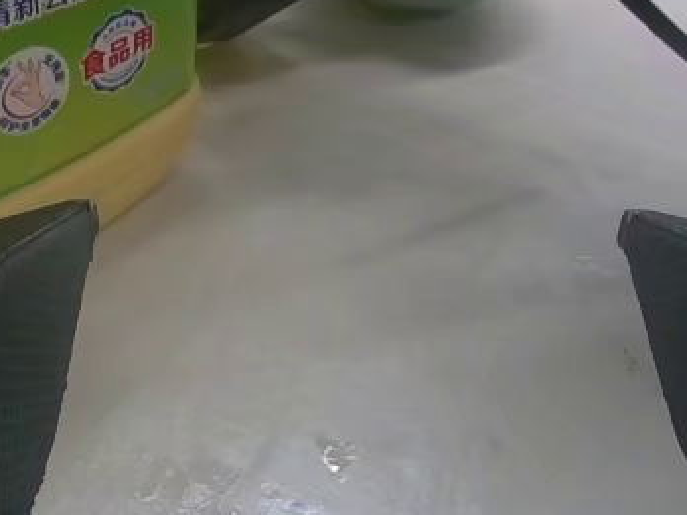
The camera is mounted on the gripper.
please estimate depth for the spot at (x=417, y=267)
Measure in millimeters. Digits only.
247
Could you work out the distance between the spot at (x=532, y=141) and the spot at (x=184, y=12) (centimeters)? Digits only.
15.2
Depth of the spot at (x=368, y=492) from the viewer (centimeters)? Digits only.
19.4
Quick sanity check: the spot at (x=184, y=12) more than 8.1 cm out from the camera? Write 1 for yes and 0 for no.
1
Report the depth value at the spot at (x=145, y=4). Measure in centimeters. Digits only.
18.7
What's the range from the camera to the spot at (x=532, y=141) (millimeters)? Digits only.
298
